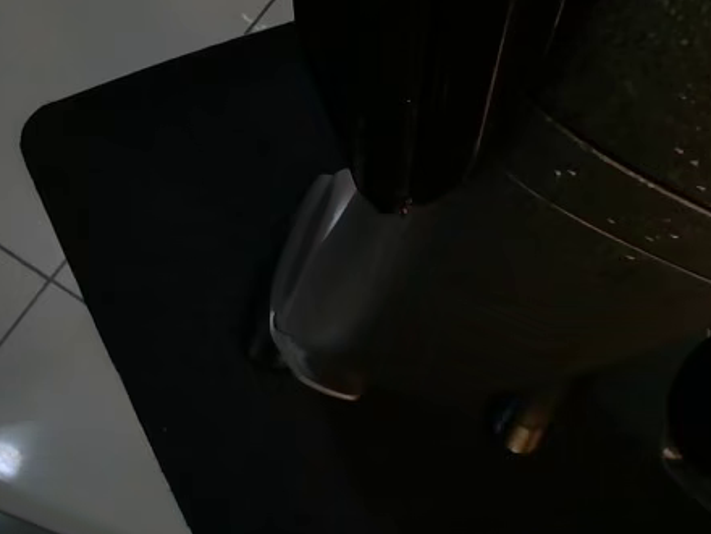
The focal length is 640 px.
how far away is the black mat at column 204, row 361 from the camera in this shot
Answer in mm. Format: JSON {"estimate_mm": 575}
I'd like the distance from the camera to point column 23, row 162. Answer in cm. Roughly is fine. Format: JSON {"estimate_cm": 57}
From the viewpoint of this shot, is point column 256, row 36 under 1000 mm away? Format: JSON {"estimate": true}
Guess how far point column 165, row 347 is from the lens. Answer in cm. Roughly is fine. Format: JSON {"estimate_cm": 57}
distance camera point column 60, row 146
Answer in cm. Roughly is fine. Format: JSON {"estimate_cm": 58}
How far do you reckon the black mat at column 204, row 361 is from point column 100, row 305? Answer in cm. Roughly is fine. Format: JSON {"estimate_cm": 10}
